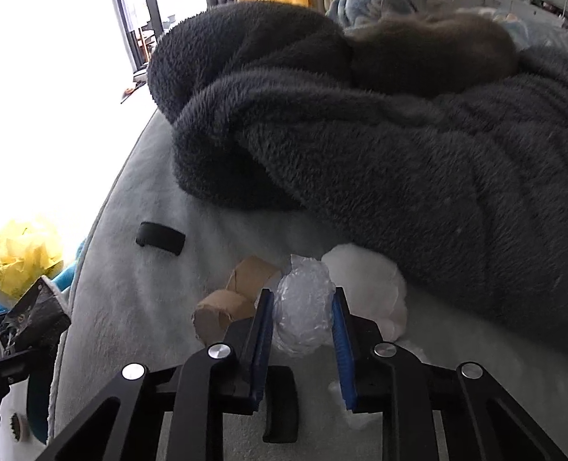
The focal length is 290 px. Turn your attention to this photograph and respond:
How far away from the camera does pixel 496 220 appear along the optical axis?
157 millimetres

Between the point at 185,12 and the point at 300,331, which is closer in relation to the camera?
the point at 300,331

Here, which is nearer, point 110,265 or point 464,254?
point 464,254

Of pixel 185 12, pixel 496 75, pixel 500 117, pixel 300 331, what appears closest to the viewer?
pixel 300 331

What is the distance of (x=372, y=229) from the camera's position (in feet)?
0.600

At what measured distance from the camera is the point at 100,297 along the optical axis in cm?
22.0

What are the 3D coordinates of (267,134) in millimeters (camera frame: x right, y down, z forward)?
(-11, -62, 181)

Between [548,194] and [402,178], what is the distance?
121 mm

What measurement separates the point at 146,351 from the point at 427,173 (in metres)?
0.235

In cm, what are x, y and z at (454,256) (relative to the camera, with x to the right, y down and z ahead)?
(11.2, 1.8, 16.7)

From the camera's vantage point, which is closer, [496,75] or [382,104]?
[382,104]

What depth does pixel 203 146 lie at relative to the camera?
0.702 feet

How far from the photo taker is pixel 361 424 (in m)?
0.149

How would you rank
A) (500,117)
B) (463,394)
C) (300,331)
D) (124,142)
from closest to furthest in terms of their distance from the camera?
(463,394)
(300,331)
(500,117)
(124,142)

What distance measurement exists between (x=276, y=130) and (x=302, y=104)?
0.081 feet

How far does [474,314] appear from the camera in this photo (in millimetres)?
189

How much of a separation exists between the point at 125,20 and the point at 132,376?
7.870 feet

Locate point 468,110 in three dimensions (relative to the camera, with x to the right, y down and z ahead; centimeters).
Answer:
(16.5, -10.8, 20.6)

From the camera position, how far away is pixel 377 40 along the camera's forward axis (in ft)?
0.762

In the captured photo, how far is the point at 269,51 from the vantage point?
0.230m

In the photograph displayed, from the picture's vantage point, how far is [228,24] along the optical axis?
0.718ft

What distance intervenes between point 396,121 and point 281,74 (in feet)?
0.301

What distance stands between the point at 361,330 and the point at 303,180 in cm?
11.4
